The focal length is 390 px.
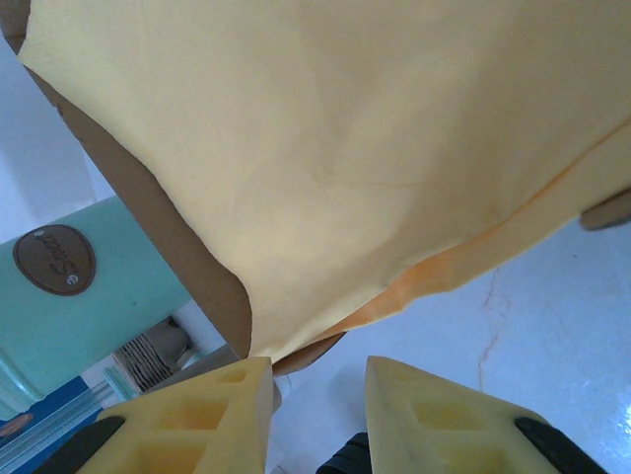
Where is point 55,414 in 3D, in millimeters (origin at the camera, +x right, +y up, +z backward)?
(-582, -399, -865)

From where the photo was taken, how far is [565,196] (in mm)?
65

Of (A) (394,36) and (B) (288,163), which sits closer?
(A) (394,36)

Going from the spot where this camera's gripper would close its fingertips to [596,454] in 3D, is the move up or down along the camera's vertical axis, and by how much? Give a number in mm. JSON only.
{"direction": "down", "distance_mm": 39}

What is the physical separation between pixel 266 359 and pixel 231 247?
75 millimetres

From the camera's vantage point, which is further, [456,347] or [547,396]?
[456,347]

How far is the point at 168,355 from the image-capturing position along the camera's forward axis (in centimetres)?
44.7

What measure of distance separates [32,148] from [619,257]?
51.5 centimetres

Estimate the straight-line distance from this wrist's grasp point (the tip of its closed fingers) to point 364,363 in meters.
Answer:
0.120

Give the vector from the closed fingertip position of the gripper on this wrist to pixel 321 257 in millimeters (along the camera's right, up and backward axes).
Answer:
(1, 28, -22)

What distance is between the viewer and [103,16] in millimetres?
141

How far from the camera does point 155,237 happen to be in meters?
0.177

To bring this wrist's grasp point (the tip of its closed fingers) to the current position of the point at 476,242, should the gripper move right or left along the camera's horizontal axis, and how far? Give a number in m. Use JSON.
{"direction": "right", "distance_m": 0.033}

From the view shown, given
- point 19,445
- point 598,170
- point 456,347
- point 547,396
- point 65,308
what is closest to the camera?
point 598,170

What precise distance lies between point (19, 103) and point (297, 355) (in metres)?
0.416

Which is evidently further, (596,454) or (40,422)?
(40,422)

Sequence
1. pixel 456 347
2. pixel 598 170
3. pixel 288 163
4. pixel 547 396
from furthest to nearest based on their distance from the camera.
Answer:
pixel 456 347 → pixel 547 396 → pixel 288 163 → pixel 598 170

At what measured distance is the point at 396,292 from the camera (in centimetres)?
10.4

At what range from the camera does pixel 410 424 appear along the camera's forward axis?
6.2 centimetres

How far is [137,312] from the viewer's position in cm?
27.0

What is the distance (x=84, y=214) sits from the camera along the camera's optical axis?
269 millimetres

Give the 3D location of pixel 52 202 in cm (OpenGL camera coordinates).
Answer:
(-33.2, 4.3, -48.8)

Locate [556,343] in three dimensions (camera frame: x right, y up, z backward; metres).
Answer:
(0.075, -0.033, -0.118)

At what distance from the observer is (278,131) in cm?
10.6

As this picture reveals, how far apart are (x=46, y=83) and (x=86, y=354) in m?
0.167

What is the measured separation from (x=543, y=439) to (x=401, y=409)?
2.1 cm

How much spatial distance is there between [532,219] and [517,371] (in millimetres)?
88
